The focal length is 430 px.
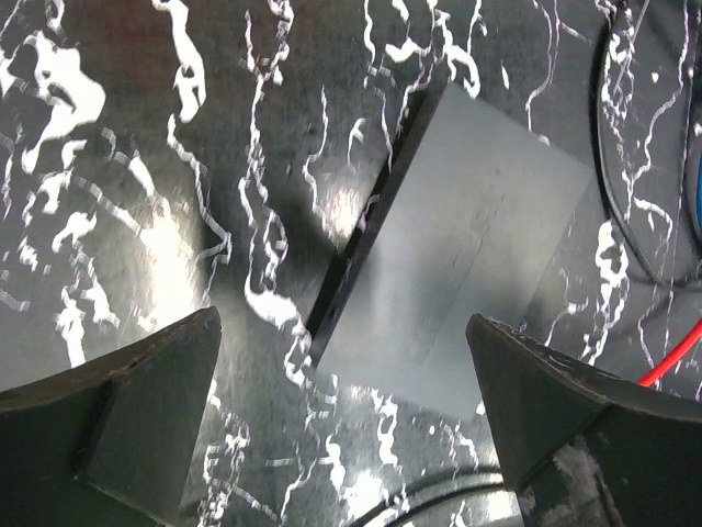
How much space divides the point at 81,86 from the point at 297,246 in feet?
0.406

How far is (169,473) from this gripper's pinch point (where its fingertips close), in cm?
7.0

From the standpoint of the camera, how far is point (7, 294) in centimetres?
20.2

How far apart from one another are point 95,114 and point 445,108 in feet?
0.540

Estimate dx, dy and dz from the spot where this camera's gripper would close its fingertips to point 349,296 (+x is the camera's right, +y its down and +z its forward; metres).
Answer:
(0.000, -0.005, 0.065)

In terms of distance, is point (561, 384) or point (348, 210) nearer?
point (561, 384)

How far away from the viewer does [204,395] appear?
0.132 m

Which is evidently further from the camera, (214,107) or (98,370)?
(214,107)

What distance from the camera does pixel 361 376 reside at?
22.4 cm

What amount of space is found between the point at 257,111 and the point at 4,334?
0.163 m

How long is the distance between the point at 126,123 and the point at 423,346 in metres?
0.184

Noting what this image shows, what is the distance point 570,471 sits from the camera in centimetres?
8.4

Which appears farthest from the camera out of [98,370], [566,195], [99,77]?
[566,195]

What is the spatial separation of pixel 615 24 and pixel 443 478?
0.297 m

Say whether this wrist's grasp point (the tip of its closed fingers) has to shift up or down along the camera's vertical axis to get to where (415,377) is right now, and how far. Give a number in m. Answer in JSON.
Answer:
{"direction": "down", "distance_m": 0.040}

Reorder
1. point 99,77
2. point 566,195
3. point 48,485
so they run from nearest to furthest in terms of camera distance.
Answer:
1. point 48,485
2. point 99,77
3. point 566,195

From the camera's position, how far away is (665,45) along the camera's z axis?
256mm

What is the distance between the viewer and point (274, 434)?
0.809 feet

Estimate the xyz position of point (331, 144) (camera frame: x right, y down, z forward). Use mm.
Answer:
(-11, -64, 223)

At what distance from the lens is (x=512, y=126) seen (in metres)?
0.217

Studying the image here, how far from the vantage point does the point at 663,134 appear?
268mm

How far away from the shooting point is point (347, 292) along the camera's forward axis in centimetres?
21.9

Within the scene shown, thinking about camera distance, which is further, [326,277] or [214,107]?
[326,277]

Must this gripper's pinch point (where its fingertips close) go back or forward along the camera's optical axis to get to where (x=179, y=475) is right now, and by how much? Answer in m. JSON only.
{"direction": "back", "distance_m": 0.036}

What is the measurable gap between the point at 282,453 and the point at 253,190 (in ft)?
0.500

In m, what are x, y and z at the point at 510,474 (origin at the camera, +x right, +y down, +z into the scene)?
(0.042, 0.055, 0.113)

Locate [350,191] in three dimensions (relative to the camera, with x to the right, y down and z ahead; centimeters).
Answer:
(-0.1, -4.1, 23.0)
